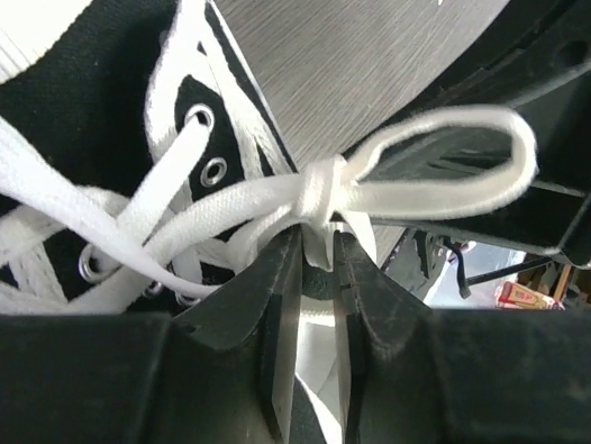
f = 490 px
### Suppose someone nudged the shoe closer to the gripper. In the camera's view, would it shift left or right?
right

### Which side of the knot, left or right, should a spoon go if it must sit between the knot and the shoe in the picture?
left

